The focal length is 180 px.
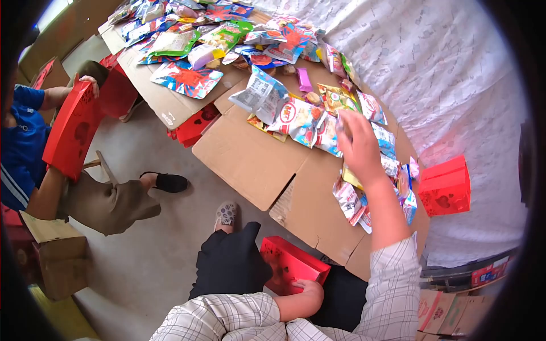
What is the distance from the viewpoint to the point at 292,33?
0.464 meters

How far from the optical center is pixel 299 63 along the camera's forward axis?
1.687 feet

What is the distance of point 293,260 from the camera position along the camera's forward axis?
1.576 ft

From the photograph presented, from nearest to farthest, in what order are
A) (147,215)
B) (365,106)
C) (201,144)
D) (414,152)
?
1. (201,144)
2. (147,215)
3. (365,106)
4. (414,152)

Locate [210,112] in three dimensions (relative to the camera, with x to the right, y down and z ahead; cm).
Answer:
(-20.5, -18.7, 60.5)

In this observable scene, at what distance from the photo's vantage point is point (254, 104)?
0.377 m

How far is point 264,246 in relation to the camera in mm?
580

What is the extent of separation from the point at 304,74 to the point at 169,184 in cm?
71.4

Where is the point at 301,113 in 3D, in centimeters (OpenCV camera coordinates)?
(8.6, -11.8, 39.7)

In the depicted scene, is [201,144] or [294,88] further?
[294,88]

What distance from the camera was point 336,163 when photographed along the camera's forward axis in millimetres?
435

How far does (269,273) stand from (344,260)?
208 mm

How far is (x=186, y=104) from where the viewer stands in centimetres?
38.5

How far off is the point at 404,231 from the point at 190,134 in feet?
2.169

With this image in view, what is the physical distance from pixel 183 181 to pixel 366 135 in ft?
2.472

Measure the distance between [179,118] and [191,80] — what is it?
0.107 m

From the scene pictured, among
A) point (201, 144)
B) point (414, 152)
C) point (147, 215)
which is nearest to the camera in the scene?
point (201, 144)

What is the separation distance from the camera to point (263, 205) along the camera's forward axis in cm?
38.3

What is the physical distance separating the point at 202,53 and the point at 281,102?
25.5 centimetres

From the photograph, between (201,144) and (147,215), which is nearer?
(201,144)

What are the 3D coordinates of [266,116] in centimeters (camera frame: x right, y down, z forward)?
(0.3, -11.0, 40.1)

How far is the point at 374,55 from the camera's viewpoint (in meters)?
0.468
